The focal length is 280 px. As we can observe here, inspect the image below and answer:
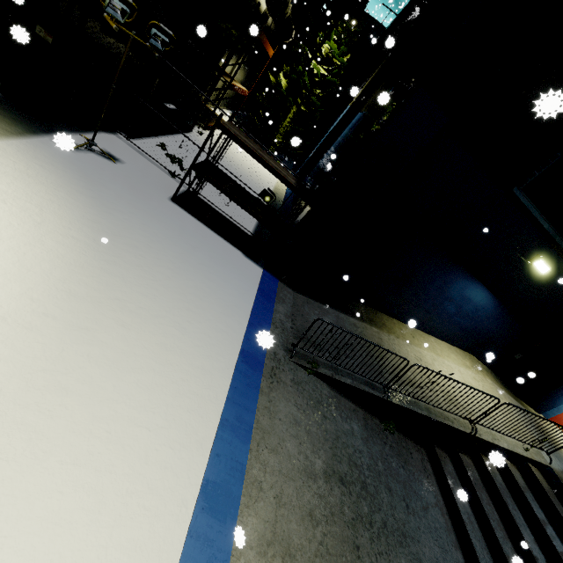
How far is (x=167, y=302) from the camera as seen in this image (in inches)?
173

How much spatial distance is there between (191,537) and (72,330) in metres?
2.47

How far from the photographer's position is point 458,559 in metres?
4.69

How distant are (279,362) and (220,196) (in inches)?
228

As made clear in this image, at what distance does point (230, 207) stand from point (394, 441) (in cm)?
741

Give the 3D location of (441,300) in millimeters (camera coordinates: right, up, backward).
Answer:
(4808, -570, -8477)

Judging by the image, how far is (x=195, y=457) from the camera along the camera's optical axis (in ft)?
10.3

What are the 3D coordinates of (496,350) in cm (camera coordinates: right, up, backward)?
(707, -227, -926)

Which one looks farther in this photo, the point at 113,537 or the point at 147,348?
the point at 147,348

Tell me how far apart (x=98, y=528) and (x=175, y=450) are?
0.85m

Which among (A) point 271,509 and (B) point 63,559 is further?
(A) point 271,509

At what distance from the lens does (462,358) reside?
349 inches

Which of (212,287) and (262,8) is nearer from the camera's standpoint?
(212,287)

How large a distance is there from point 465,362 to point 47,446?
10021mm

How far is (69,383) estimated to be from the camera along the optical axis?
2.84 meters

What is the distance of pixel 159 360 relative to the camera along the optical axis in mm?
3650

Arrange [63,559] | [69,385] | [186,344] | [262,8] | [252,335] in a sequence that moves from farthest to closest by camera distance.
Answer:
[262,8] → [252,335] → [186,344] → [69,385] → [63,559]

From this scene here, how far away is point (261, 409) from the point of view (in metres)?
4.16

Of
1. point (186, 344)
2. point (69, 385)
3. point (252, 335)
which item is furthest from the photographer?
point (252, 335)

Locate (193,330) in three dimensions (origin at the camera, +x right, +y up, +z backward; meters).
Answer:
(-1.36, -0.76, -4.36)

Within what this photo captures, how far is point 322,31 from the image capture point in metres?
18.6

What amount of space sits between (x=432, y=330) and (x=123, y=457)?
899cm

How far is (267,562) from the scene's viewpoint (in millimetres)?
2887
